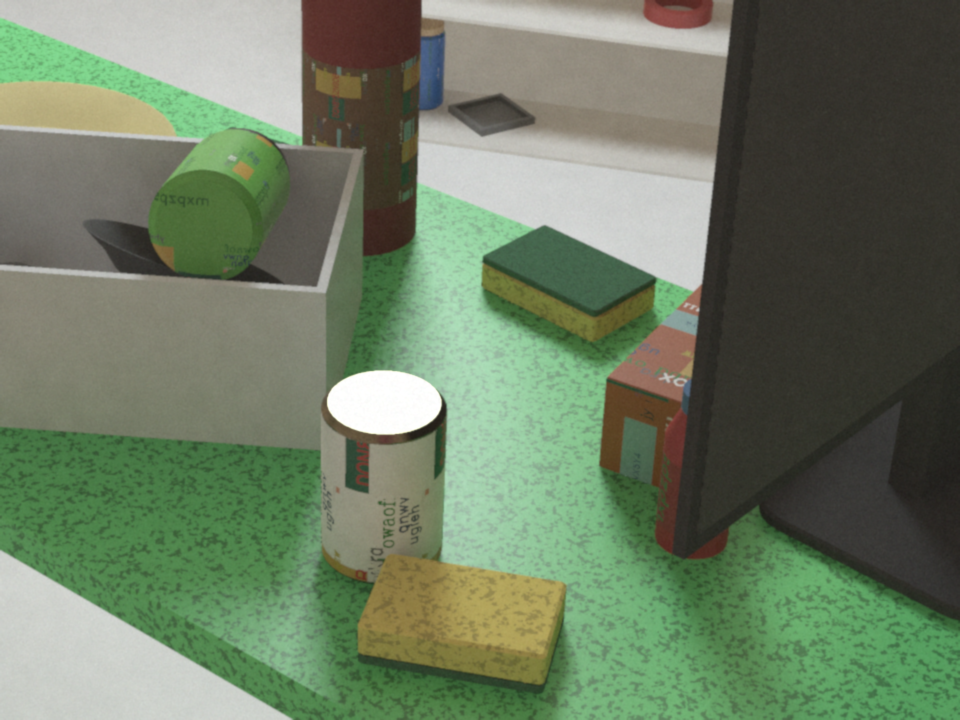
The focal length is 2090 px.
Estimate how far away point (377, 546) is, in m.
1.236
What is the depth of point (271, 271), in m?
1.528
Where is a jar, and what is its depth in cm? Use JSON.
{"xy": [220, 204], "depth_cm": 132.6}
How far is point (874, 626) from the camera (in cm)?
124.2
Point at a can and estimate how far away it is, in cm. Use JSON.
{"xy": [381, 472], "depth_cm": 120.7}
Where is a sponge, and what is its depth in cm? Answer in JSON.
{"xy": [568, 282], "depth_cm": 151.5}
